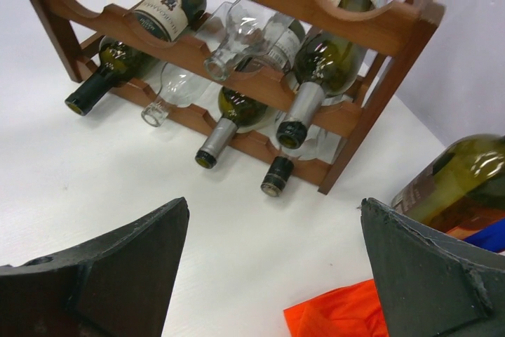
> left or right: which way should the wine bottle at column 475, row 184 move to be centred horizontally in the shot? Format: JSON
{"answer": "left"}
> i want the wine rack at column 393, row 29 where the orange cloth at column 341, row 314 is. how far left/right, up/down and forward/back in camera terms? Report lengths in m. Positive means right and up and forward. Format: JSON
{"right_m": -0.017, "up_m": -0.273, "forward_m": 0.109}
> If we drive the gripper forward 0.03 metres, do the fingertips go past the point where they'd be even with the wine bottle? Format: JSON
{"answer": false}
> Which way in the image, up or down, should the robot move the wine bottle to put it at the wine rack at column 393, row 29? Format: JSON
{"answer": "up"}
